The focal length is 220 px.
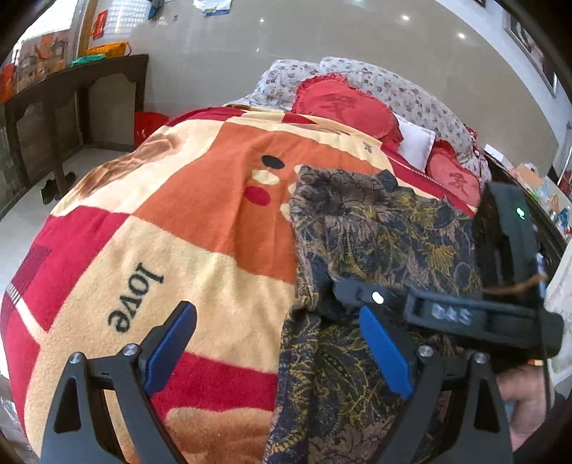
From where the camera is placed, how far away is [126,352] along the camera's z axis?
0.062 meters

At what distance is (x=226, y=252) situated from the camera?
0.177m

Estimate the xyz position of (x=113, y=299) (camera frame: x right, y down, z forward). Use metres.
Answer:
(-0.116, 0.040, 0.119)

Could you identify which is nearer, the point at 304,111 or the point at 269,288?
the point at 269,288

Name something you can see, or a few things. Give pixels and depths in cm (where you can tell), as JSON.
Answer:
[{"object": "cluttered desk", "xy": [550, 200]}, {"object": "dark floral garment", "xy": [379, 228], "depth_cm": 23.6}, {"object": "dark wooden sideboard", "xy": [84, 75]}]

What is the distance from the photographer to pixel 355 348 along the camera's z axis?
155 mm

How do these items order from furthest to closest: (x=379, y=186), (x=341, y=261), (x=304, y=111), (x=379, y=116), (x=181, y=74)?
(x=181, y=74), (x=304, y=111), (x=379, y=116), (x=379, y=186), (x=341, y=261)

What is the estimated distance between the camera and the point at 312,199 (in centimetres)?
23.6

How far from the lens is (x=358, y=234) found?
0.716ft

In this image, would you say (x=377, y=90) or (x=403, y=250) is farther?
(x=377, y=90)

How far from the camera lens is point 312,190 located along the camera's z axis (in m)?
0.237

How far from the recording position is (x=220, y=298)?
0.507ft

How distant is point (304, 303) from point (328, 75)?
37.36 inches

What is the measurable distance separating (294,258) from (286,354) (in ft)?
0.309

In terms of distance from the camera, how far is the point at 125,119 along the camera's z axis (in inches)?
45.77

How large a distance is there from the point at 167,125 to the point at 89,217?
0.278m

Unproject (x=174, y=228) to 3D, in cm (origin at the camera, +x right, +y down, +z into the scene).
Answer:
(-8.9, -1.2, 17.6)

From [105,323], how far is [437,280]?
0.331 meters
